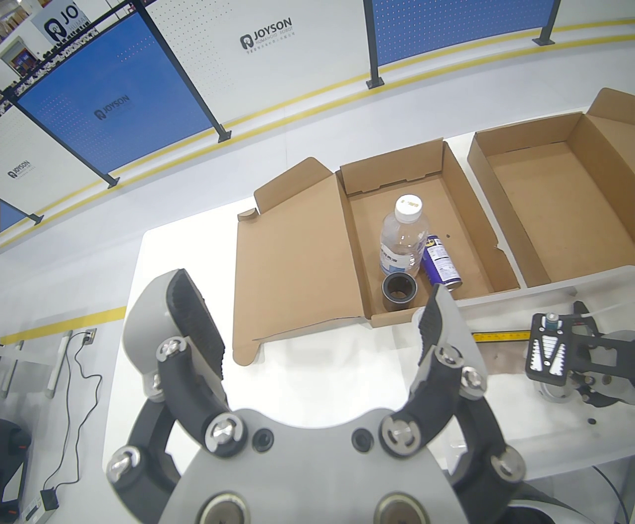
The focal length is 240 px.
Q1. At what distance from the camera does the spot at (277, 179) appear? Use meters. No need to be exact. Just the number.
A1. 0.5

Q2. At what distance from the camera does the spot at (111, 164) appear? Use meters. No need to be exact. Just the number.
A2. 2.5

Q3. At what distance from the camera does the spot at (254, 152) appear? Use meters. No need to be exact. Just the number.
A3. 2.1

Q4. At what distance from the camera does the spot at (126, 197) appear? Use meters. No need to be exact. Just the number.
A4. 2.4

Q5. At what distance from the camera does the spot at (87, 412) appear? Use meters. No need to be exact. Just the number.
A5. 1.4

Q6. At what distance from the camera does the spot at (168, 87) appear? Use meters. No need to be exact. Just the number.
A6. 1.9

